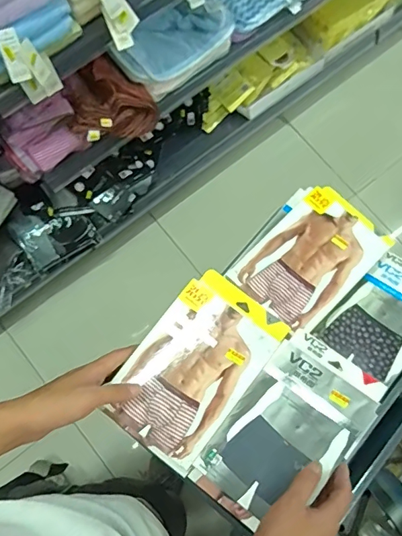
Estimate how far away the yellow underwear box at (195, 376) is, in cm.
54.7
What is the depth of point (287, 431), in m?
0.510
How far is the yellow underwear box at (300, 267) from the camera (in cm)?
61.2
